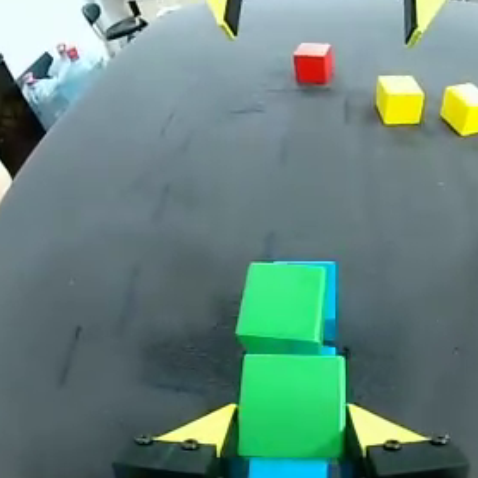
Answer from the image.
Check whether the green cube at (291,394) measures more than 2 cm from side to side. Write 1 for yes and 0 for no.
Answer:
1
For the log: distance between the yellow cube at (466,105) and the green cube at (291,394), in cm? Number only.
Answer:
24.8
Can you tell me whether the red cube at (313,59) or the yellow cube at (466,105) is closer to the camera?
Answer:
yellow cube
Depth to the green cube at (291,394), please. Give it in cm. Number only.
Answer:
10.0
